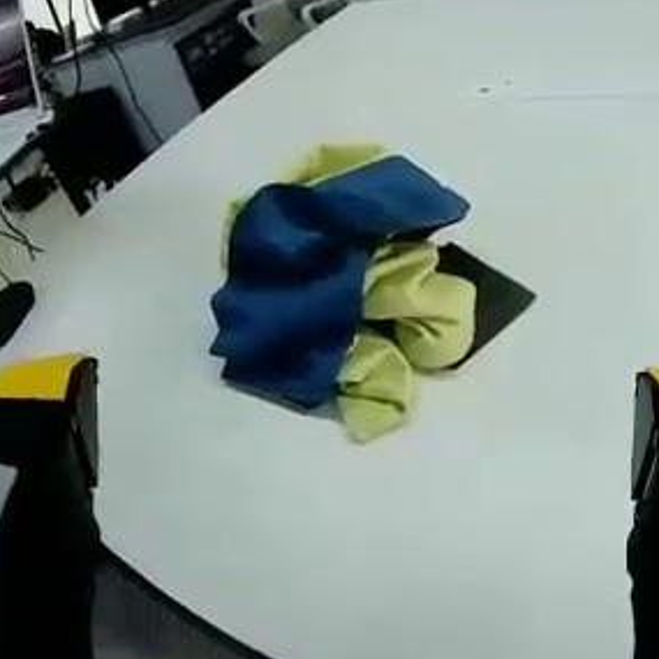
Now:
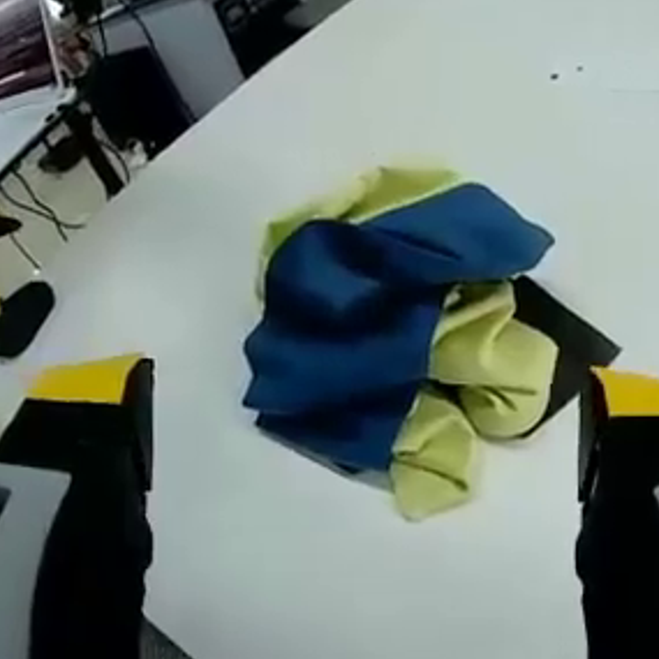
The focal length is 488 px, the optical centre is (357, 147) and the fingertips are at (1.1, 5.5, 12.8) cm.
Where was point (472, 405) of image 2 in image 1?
[405, 340]
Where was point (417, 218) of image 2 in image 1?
[351, 183]
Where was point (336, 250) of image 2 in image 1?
[286, 209]
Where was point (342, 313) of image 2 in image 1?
[291, 261]
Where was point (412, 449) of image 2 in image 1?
[355, 380]
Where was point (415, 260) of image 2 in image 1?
[348, 213]
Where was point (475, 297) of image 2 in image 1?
[402, 250]
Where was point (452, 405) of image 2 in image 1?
[387, 341]
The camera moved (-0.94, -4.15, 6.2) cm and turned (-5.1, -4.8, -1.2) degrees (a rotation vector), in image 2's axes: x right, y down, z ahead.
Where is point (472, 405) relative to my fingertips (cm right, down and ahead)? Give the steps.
Same point in image 1: (405, 340)
Lens distortion: too large to triangulate
Depth by eye ≈ 22.1 cm
Right of the camera ≈ 5.9 cm
Down from the camera ≈ 13.3 cm
Offset = (right, down, depth) − fingertips = (5.9, 13.3, 22.1) − (1.1, 5.5, 12.8) = (4.8, 7.8, 9.3) cm
Between the fingers? no
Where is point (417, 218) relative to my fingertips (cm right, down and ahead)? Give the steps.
Same point in image 1: (351, 183)
Lens distortion: small
Corrected for the turn = (351, 183) rotated by (5.1, 4.8, 1.2) degrees = (392, 140)
Shift in y = 140 − 218 = -78 px
Pixels from centre = 140 − 147 = -7 px
Depth = (focal length × move down − pixels from centre × move ahead) / shift = (488 × (-4.15) − (-7) × 6.2) / (-78) = (-2025.2 − (-43.4)) / (-78) = -1981.8 / (-78) = 25.4 cm
Right of the camera = (x − centre x) × depth / focal length = (417 − 357) × 25.4 / 488 = 3.1 cm
Down from the camera = (y − centre y) × depth / focal length = (218 − 147) × 25.4 / 488 = 3.7 cm
Offset = (right, down, depth) − fingertips = (3.1, 3.7, 25.4) − (1.1, 5.5, 12.8) = (2.0, -1.8, 12.6) cm
Between the fingers? no
